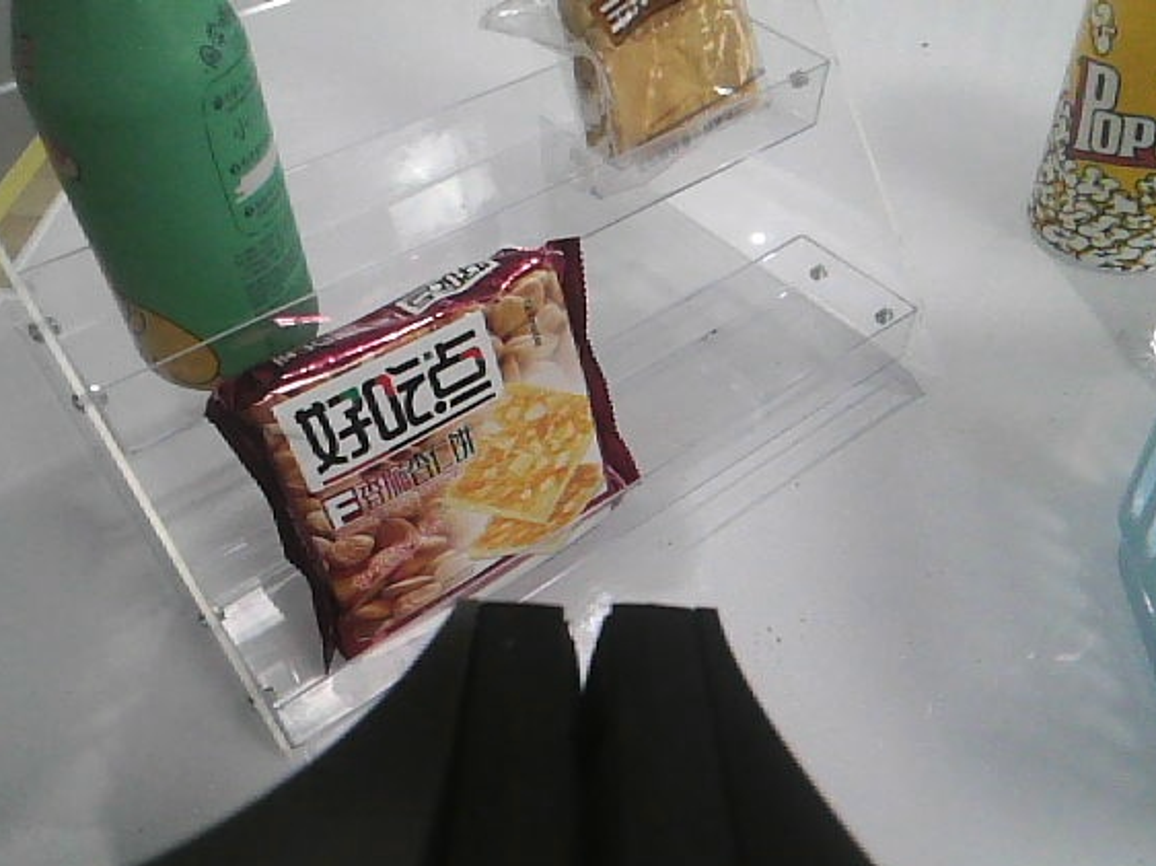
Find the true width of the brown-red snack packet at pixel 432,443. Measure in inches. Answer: It measures about 5.3in.
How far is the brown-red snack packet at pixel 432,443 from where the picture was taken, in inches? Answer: About 14.2in.
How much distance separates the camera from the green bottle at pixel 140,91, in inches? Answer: About 11.1in.
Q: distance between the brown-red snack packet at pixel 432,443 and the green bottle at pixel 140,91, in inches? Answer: About 5.6in.
